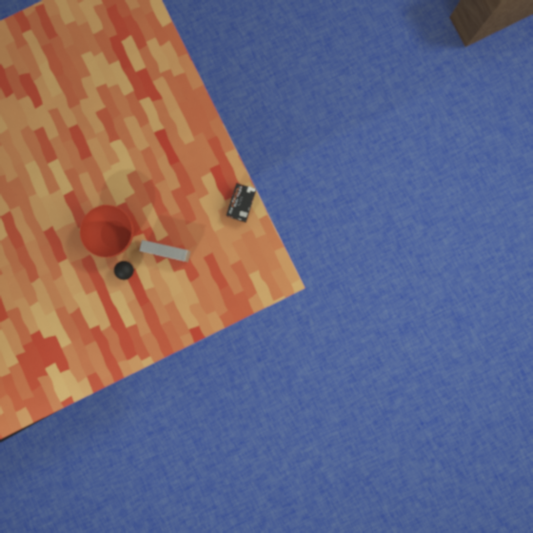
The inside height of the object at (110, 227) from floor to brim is 4.1 centimeters.
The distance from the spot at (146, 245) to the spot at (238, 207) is 18.3 centimeters.
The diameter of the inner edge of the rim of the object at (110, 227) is 9.4 centimeters.
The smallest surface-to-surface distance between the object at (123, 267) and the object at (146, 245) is 3.0 centimeters.
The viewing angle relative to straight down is 3°.
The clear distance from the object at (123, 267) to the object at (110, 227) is 1.3 centimeters.
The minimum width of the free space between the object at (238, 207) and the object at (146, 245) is 9.6 centimeters.
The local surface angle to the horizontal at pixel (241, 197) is 0°.
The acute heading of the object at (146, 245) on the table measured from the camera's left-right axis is 13°.
